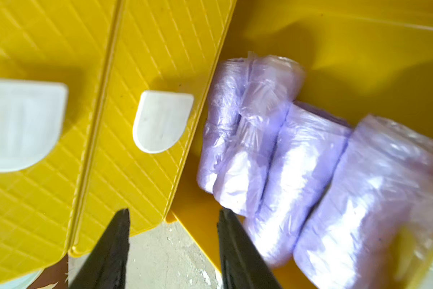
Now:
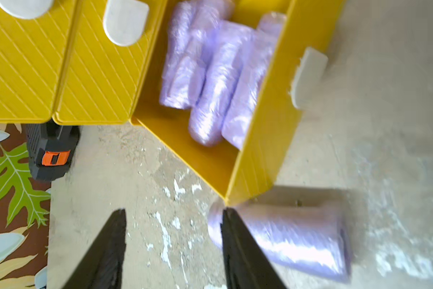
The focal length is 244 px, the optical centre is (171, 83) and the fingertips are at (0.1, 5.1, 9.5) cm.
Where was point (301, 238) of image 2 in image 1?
out of view
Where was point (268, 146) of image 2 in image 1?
out of view
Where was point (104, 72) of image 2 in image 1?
[134, 182]
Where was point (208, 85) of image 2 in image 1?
[272, 190]
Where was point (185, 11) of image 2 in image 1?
[232, 74]
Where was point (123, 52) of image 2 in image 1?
[159, 155]
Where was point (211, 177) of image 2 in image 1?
out of view
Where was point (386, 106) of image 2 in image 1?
out of view
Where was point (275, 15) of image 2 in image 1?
[393, 125]
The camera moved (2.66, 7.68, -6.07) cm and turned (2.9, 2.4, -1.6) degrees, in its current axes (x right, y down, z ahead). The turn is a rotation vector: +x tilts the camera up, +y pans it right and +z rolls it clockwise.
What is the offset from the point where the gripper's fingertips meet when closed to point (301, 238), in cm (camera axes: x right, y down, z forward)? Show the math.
Same point in image 1: out of view, so can't triangulate
Estimated depth ~ 16.2 cm
Right of the camera ~ 8.7 cm
Down from the camera ~ 9.6 cm
Offset = (right, down, depth) - fingertips = (8.7, 9.6, 16.2) - (0.1, 5.1, 9.5) = (8.6, 4.5, 6.7) cm
Between the fingers? no
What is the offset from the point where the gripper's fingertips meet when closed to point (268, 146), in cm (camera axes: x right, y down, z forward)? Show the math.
Same point in image 1: out of view, so can't triangulate
Estimated depth ~ 17.7 cm
Right of the camera ~ 7.0 cm
Down from the camera ~ 4.2 cm
Offset = (right, down, depth) - fingertips = (7.0, 4.2, 17.7) - (0.1, 5.1, 9.5) = (6.9, -0.9, 8.2) cm
Between the fingers? no
